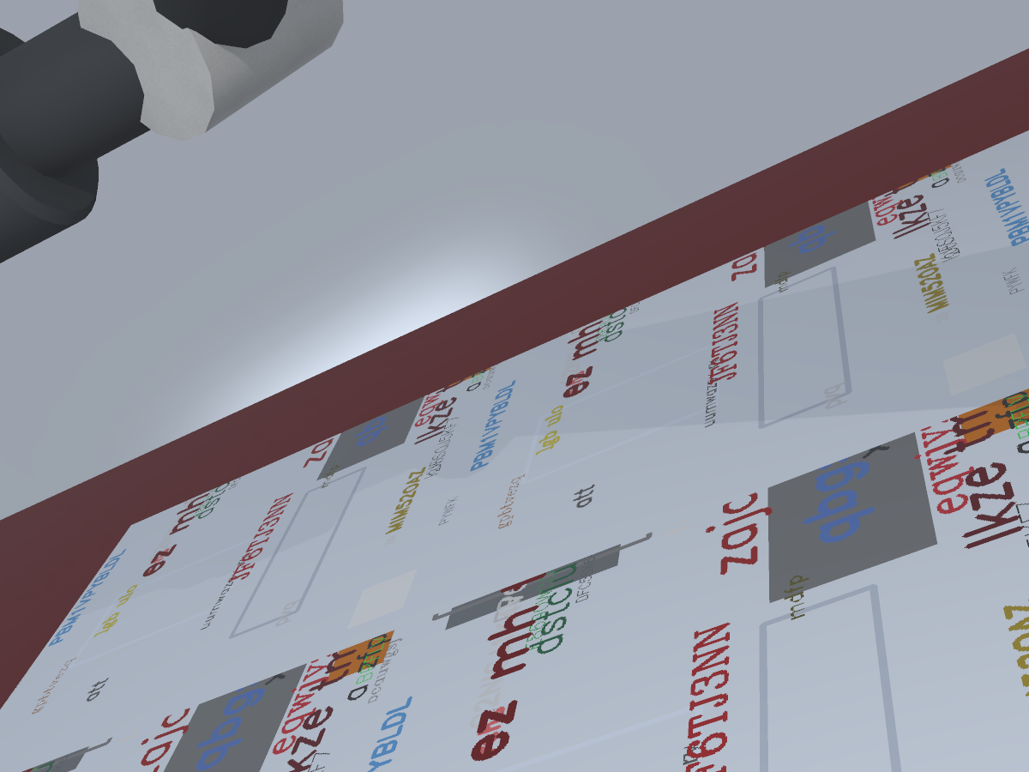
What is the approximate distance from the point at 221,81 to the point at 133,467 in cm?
486.9

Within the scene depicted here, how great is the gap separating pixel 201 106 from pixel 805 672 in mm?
328

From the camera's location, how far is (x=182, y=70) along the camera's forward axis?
410 millimetres

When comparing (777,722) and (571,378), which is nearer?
(777,722)

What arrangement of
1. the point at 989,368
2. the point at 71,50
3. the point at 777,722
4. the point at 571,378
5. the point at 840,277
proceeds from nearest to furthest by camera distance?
the point at 71,50 < the point at 777,722 < the point at 989,368 < the point at 840,277 < the point at 571,378

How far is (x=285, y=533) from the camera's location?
1008mm

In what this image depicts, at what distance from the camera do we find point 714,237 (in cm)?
409.3

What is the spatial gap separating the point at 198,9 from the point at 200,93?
3.3 cm

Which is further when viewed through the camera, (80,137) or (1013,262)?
(1013,262)

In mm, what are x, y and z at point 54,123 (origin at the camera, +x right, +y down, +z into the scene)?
(-136, -77, 433)

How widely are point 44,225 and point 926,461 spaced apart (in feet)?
1.346

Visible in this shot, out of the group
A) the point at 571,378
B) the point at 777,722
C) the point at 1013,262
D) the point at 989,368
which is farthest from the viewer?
the point at 571,378

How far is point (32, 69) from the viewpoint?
43.1 centimetres

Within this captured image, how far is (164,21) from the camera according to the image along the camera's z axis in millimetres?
401

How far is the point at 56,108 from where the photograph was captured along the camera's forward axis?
1.412 ft

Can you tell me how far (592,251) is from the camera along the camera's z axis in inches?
179.16

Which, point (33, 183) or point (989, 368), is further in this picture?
point (989, 368)

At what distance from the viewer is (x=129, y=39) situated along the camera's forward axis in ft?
1.363

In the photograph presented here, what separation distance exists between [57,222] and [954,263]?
0.553 metres

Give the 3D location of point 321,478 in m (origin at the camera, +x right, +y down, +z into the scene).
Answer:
(-0.141, 0.067, 1.069)

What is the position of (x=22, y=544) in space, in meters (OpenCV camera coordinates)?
(-1.667, 0.536, 4.969)

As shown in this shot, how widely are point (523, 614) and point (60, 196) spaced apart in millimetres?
367

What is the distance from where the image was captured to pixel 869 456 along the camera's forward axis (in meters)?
0.702
